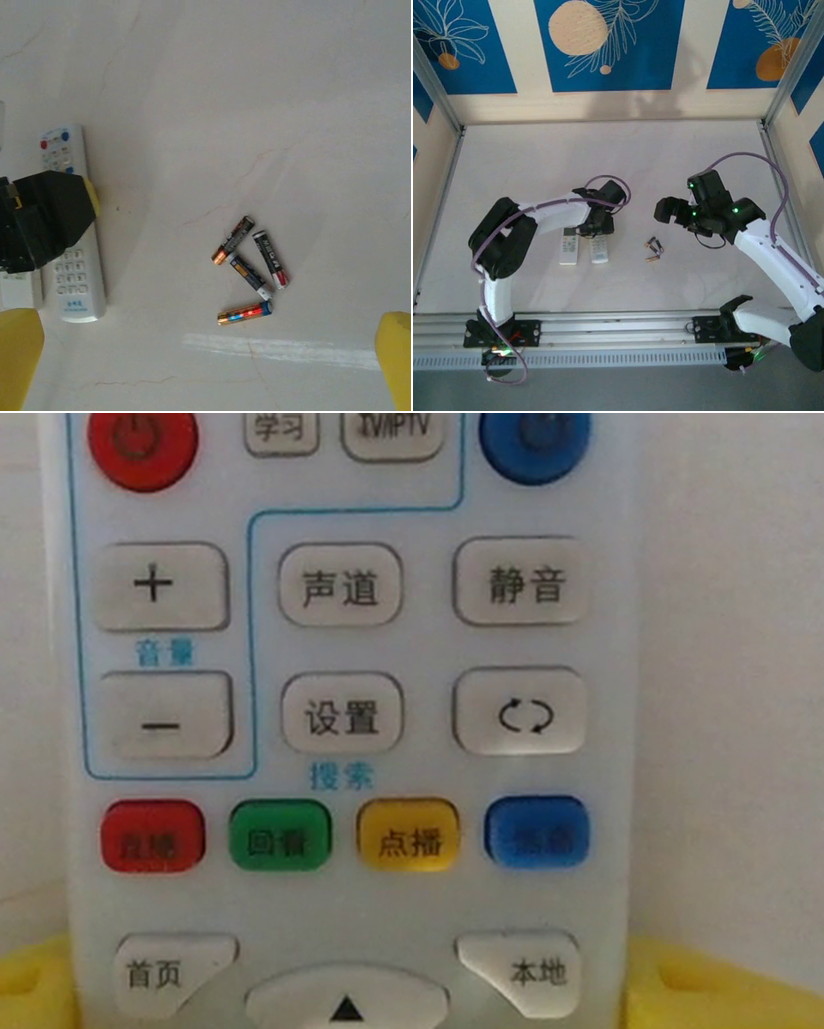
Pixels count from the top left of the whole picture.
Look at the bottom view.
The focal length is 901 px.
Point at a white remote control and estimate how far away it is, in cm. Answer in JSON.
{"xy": [347, 631], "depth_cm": 7.0}
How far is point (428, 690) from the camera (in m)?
0.07
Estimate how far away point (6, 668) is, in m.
0.09
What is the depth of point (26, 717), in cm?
8.9
